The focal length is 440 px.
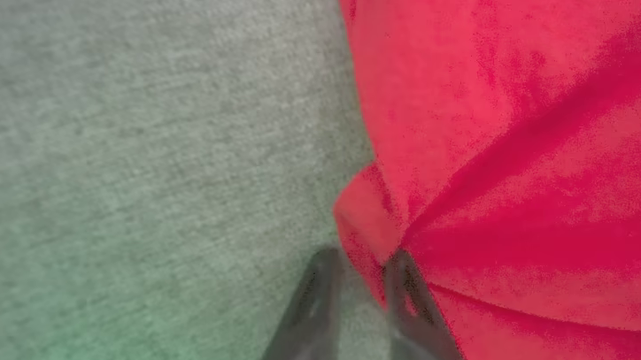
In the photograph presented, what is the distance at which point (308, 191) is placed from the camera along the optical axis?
9.2 centimetres

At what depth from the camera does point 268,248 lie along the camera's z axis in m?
0.093

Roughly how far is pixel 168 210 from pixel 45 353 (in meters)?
0.037

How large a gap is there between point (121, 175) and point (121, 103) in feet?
0.045

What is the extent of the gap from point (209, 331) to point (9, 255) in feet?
0.132

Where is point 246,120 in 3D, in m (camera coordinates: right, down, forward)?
(-0.015, -0.012, 0.090)

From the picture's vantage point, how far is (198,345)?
0.306ft

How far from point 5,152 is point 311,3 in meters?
0.064

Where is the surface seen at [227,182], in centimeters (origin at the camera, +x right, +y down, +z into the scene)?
(-1.9, 0.1, 9.0)

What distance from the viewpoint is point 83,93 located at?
8.6cm

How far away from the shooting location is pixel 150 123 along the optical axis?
0.087 meters

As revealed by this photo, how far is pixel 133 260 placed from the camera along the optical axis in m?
0.090

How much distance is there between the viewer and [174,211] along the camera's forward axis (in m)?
0.090

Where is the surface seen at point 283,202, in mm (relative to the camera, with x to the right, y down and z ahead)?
(-8, 5, 92)

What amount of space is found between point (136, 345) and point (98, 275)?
1.6cm

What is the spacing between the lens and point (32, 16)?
84 mm

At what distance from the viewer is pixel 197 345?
93 mm

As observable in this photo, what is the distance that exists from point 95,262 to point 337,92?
2.31 inches
